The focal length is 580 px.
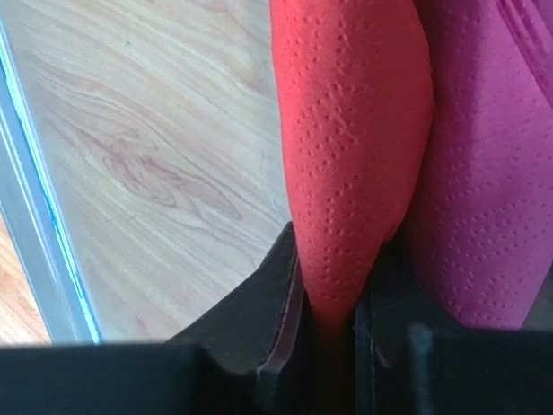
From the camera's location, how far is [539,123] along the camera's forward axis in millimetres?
77

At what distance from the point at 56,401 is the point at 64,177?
0.913 ft

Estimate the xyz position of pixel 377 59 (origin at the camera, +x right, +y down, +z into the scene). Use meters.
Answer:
(0.013, -0.020, 0.075)

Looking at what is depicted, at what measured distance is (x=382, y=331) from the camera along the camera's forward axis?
80mm

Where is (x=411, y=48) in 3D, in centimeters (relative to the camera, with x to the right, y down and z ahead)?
(1.8, -2.1, 7.5)

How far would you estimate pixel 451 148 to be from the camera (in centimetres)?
8.3

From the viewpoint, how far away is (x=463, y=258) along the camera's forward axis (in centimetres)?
9.0

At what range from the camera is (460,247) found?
0.293 ft

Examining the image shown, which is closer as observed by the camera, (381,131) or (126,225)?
(381,131)

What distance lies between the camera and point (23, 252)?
0.380 metres

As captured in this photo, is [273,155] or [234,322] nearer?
[234,322]

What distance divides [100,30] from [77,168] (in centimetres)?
8.6

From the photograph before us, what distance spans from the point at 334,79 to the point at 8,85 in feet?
0.842

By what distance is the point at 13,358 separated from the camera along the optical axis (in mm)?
35

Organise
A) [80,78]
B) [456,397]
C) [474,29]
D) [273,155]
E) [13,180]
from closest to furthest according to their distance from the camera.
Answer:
[456,397], [474,29], [273,155], [80,78], [13,180]

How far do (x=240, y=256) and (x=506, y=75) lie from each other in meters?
0.155

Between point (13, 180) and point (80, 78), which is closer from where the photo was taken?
point (80, 78)

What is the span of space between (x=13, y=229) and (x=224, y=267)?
198mm

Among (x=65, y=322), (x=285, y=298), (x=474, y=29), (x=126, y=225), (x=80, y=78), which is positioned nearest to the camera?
(x=474, y=29)

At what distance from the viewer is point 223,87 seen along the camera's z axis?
18.0cm

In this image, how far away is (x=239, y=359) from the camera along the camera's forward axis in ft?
0.235

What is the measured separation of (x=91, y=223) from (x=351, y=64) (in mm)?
247

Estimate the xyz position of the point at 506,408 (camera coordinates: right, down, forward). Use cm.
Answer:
(1.2, 1.1, 3.0)
